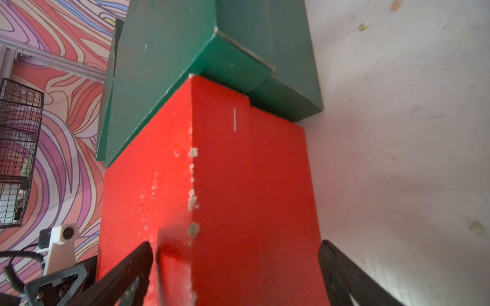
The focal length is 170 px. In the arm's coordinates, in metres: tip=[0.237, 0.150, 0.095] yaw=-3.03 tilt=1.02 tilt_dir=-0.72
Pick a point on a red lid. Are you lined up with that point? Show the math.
Red lid: pixel (148, 199)
Where the gripper would land, going straight down: (238, 250)
Offset right in the image ~ -0.055 m
Offset up in the image ~ 0.024 m
Image right, in the arm's axes = (cos(yaw), sin(yaw)) = (cos(-3.03), sin(-3.03)) = (-0.994, -0.111)
Image up, in the arm's axes = (-sin(yaw), cos(yaw)) = (0.111, -0.994)
Move = offset right * image right + offset up * image up = -0.055 * (-0.994, -0.111) + 0.024 * (0.111, -0.994) = (0.057, -0.018) m
Target = tip + move = (0.237, 0.150) + (0.057, -0.018) = (0.294, 0.132) m
Distance to move = sqrt(0.057**2 + (-0.018)**2) = 0.060 m
Lined up (within 0.02 m)? 0.060 >= 0.02, so no
